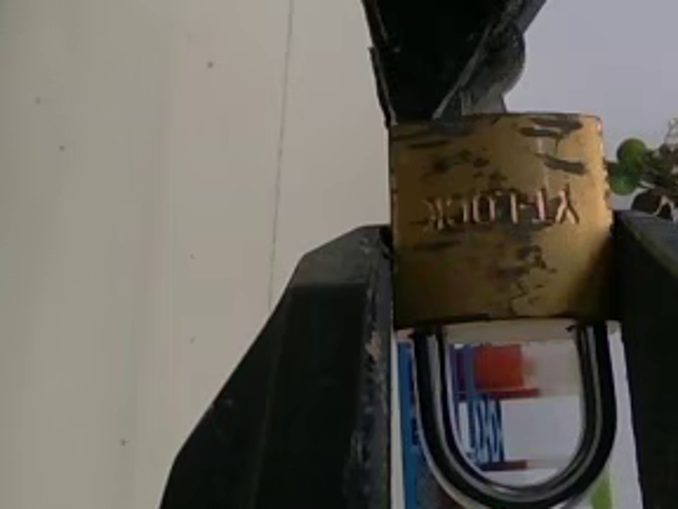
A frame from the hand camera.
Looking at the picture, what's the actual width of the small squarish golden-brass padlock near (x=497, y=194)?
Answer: around 0.023 m
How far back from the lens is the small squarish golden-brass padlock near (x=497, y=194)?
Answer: around 0.098 m
